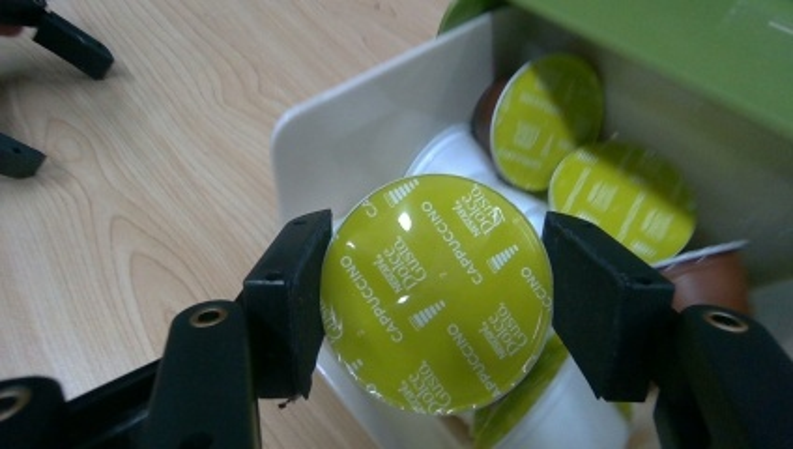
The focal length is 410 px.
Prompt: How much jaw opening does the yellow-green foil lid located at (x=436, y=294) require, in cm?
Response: Around 4.4 centimeters, I'd say.

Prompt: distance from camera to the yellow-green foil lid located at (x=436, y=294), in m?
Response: The depth is 0.076 meters.

